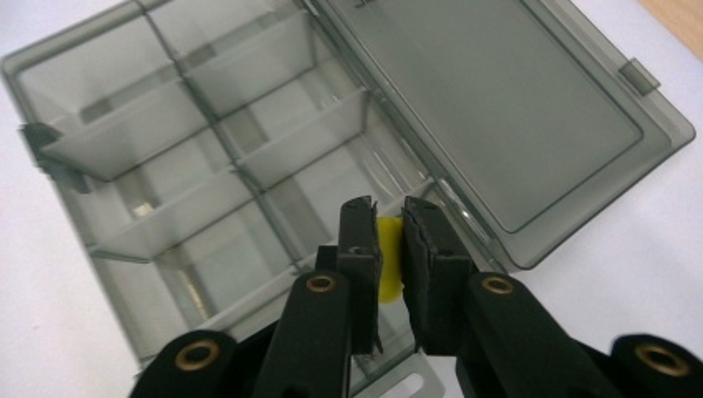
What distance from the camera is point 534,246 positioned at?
6.86 inches

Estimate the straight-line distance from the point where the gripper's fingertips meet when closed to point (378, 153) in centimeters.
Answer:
8.3

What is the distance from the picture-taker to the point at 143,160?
18.6 centimetres

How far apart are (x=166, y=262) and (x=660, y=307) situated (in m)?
0.24

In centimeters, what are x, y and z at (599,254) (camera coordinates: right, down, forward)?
(12.4, 2.8, 17.8)

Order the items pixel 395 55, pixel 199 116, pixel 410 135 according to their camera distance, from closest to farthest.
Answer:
pixel 410 135, pixel 199 116, pixel 395 55

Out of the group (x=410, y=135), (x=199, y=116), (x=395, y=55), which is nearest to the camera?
(x=410, y=135)

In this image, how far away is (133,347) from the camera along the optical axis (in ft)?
0.54

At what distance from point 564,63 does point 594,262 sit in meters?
0.11

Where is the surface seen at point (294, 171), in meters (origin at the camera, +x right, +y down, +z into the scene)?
(-0.029, -0.014, 0.185)

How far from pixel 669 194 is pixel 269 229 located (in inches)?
8.09

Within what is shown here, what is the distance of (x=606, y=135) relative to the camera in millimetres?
190

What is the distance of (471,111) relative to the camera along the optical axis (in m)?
0.19

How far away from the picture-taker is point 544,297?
173 millimetres

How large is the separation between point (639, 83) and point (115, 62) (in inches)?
10.96

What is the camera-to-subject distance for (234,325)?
168mm

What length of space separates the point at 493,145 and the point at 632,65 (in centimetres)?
9.0

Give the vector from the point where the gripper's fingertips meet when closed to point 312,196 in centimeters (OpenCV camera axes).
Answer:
(-2.8, -0.8, 7.2)

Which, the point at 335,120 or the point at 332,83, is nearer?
the point at 335,120

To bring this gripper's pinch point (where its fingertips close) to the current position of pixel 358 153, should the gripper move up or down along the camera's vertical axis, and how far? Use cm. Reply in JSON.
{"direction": "up", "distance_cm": 3.0}

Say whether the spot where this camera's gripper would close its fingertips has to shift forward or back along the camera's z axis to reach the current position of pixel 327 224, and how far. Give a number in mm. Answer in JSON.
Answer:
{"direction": "forward", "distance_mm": 68}

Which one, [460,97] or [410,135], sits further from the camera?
[460,97]

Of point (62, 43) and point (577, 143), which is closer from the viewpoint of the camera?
point (62, 43)

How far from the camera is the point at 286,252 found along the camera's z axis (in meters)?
0.18

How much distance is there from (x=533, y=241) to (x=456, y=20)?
0.432ft

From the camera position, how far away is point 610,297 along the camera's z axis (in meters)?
0.17

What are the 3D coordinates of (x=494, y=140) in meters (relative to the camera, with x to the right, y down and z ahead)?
(0.076, -0.031, 0.190)
